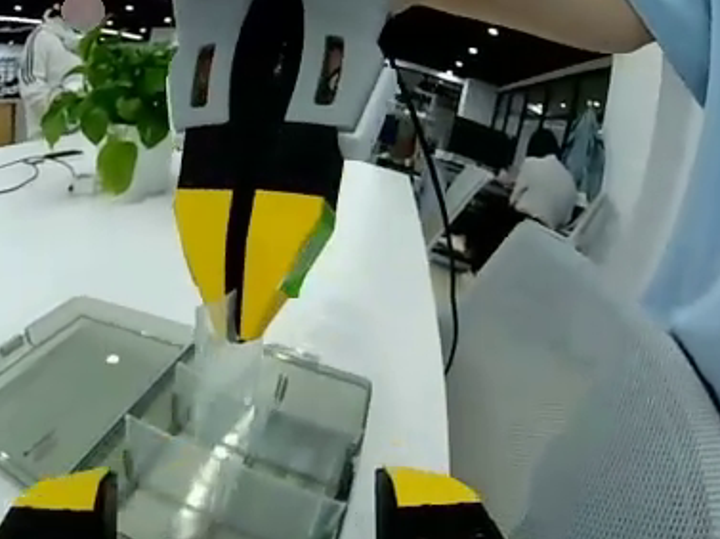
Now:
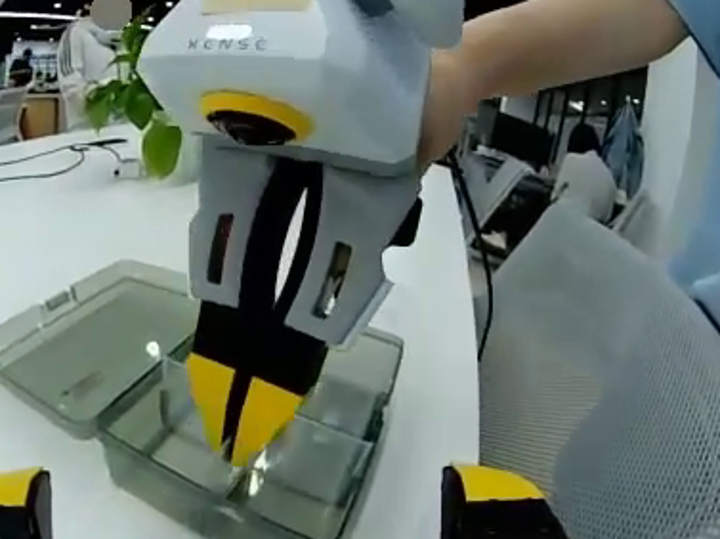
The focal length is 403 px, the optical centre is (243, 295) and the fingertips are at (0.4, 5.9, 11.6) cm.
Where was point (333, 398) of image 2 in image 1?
[300, 441]
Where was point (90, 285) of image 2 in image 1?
[45, 326]
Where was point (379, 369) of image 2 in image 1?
[346, 413]
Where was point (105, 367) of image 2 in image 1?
[59, 425]
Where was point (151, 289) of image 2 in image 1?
[106, 328]
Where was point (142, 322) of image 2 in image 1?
[98, 368]
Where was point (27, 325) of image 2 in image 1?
out of view
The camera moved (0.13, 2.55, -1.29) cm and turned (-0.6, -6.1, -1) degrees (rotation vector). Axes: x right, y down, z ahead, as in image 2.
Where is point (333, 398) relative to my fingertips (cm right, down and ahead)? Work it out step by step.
Same point in image 1: (300, 441)
Lens distortion: too large to triangulate
Depth by eye ≈ 25.9 cm
Right of the camera ≈ 6.0 cm
Down from the camera ≈ 6.9 cm
From the fingertips = (right, down, depth) - fingertips = (6.0, 6.9, 25.9) - (0.4, 5.9, 11.6) = (5.6, 1.0, 14.3) cm
Between the fingers? no
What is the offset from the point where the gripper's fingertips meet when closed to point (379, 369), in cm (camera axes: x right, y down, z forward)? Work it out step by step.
Same point in image 1: (346, 413)
Lens distortion: small
Without the rotation = (346, 413) rotated by (0.6, 6.1, 1) degrees = (391, 415)
Disparity in y = 415 - 369 = 46 px
Pixels from centre = 415 - 295 = 120 px
Depth = (focal length · move down - pixels from centre · move ahead) / disparity = (403 · 2.55 - 120 · (-1.29)) / 46 = (1027.65 - (-154.8)) / 46 = 1182.45 / 46 = 25.7 cm
Right of the camera ≈ 9.1 cm
Down from the camera ≈ 5.0 cm
From the fingertips = (right, down, depth) - fingertips = (9.1, 5.0, 25.7) - (0.4, 5.9, 11.6) = (8.7, -0.9, 14.1) cm
Between the fingers? no
